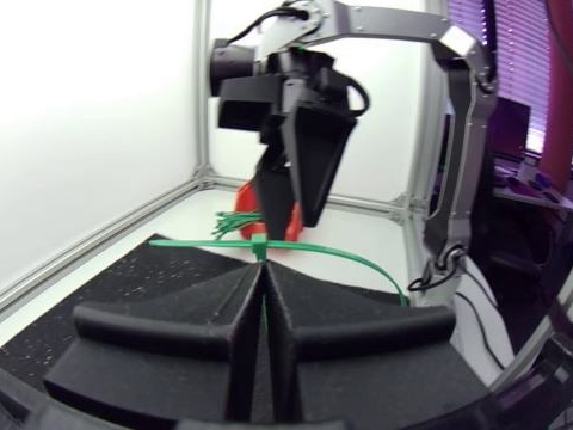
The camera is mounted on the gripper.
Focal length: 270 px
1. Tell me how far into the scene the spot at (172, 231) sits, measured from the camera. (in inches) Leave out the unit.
25.8
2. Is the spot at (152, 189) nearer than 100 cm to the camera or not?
Yep
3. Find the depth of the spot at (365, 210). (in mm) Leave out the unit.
809
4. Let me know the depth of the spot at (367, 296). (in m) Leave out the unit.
0.463
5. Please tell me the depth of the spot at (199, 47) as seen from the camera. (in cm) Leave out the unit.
73.8
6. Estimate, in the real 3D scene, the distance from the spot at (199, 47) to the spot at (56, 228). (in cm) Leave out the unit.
70.4
